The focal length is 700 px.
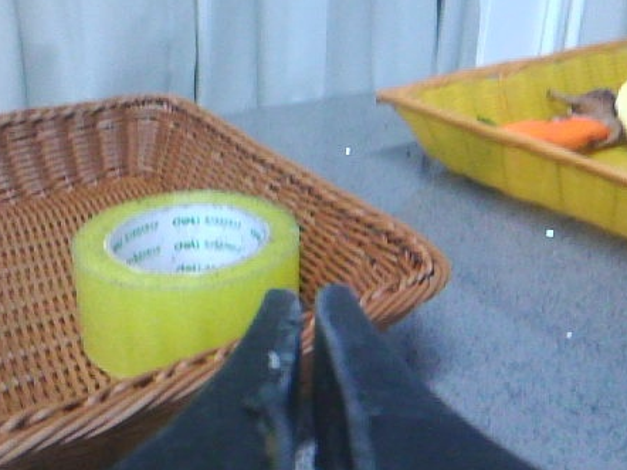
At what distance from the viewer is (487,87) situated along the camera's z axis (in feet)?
2.108

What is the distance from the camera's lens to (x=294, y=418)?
0.270ft

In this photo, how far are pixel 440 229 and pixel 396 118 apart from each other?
0.266m

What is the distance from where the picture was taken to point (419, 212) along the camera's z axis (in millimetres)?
528

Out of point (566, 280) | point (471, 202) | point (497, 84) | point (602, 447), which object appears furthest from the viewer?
point (497, 84)

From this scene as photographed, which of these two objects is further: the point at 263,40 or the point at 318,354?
the point at 263,40

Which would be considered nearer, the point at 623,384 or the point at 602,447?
the point at 602,447

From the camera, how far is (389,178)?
1.923 ft

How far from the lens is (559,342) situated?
0.389m

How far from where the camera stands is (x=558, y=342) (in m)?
0.389

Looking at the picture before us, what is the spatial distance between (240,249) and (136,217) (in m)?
0.057

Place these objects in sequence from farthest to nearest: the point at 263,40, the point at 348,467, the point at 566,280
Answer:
the point at 263,40
the point at 566,280
the point at 348,467

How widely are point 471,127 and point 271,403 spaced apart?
0.465 metres

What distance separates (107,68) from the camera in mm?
647

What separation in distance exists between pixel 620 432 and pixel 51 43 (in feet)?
1.835

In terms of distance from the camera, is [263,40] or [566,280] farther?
[263,40]

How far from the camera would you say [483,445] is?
6.9 cm

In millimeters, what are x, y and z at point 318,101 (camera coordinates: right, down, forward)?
(6, -153, 793)

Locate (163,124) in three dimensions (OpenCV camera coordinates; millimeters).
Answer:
(-116, -86, 536)

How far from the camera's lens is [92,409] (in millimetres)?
234

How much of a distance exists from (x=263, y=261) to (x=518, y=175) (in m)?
0.262

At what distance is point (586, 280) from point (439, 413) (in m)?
0.404

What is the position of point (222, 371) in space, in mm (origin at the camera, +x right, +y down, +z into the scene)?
(-11, 16, 86)
